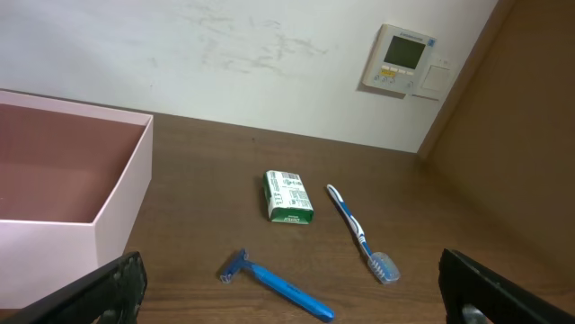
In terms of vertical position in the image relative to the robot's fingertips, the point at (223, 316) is further down.
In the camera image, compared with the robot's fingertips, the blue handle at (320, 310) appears lower.
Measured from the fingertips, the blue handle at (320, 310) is 8.4 in away.
